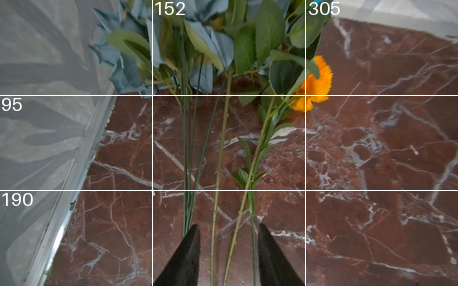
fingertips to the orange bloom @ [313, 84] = Right by 9.4 centimetres; up by 6.3 centimetres; forward by 11.9 centimetres.
